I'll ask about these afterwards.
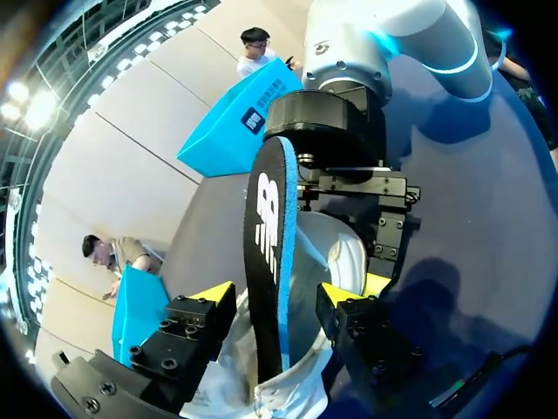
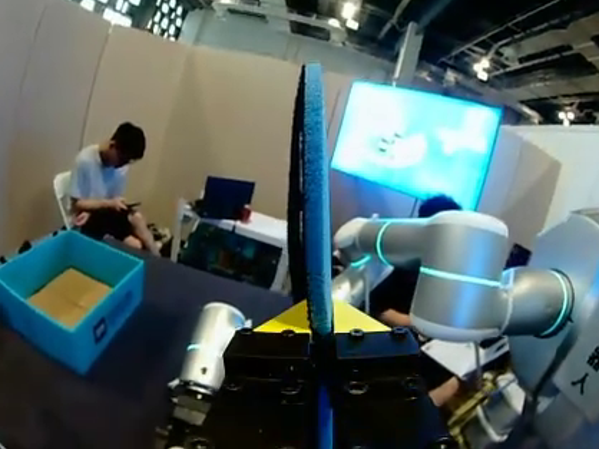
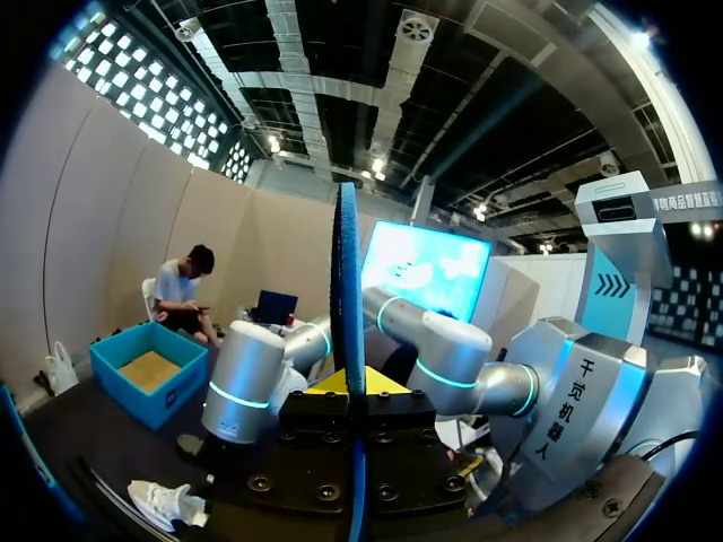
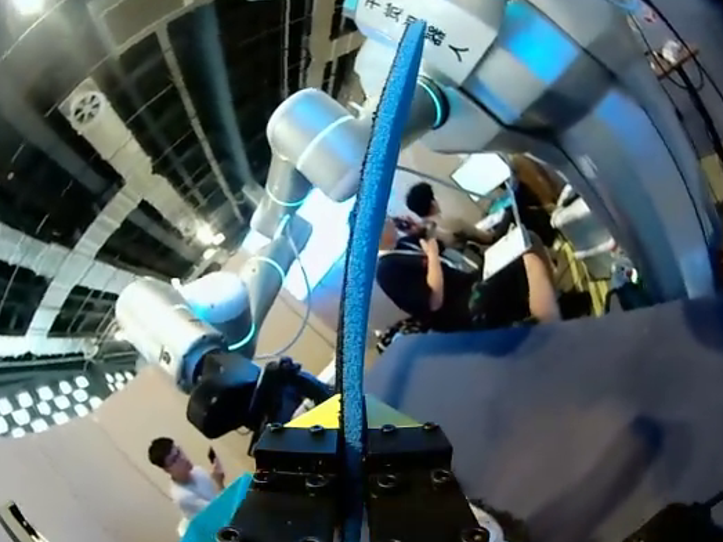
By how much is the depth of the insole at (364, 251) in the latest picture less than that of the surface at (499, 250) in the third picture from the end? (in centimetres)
25.1 centimeters
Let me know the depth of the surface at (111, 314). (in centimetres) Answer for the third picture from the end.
61.6 centimeters
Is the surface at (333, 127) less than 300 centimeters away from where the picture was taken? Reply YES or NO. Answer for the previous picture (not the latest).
NO
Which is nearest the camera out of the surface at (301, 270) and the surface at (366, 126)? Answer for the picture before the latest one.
the surface at (301, 270)
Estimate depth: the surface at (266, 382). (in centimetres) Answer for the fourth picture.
27.7 centimeters
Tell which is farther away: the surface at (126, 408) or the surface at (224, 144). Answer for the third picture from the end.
the surface at (224, 144)
